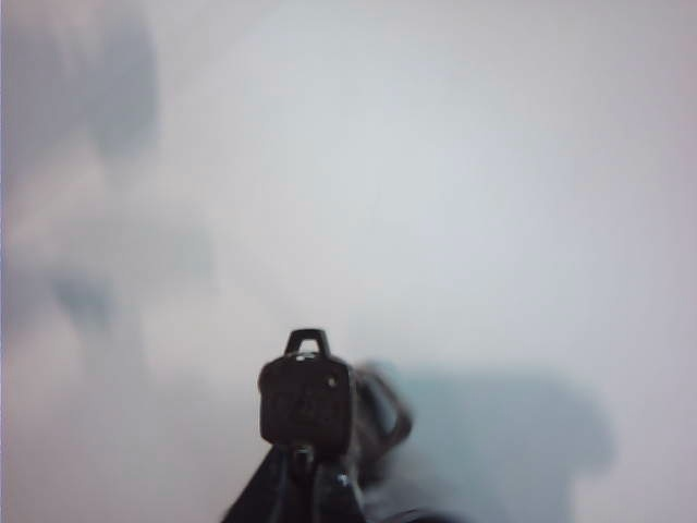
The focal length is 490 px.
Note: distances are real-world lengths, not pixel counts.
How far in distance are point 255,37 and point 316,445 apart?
18.1cm

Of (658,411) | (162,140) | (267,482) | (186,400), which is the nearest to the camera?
(267,482)

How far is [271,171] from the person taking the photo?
195 mm

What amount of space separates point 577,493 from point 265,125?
0.169m

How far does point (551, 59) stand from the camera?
184 mm

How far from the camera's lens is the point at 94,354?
0.187 metres

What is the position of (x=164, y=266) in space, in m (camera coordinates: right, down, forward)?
(-0.074, 0.003, 0.192)

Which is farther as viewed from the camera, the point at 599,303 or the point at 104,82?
the point at 104,82

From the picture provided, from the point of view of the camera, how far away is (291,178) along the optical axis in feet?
0.633

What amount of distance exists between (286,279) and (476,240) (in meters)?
0.069

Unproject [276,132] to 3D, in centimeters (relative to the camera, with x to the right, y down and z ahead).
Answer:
(-3.2, -5.1, 20.0)

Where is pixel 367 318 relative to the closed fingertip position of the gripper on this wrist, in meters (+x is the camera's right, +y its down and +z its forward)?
(0.013, -0.017, 0.076)

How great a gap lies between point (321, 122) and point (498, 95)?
68 mm

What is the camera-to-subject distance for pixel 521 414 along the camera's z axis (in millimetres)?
155

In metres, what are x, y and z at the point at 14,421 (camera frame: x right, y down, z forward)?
(-0.127, 0.060, 0.185)

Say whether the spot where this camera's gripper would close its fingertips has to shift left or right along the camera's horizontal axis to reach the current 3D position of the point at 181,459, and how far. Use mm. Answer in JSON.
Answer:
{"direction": "left", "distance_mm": 50}

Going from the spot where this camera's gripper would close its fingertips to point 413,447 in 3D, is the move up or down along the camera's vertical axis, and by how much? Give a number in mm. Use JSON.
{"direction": "down", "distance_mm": 22}

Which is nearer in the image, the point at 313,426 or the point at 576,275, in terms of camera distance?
the point at 313,426

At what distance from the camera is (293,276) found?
182mm

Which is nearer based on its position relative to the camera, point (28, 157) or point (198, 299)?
point (198, 299)

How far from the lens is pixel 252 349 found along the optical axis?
0.580ft

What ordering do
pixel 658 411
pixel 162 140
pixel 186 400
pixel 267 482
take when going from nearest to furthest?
pixel 267 482 → pixel 658 411 → pixel 186 400 → pixel 162 140

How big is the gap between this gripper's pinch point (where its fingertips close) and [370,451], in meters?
0.069

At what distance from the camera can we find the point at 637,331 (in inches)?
6.13

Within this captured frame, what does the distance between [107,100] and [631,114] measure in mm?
213

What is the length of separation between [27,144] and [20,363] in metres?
0.099

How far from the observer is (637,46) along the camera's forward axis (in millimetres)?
179
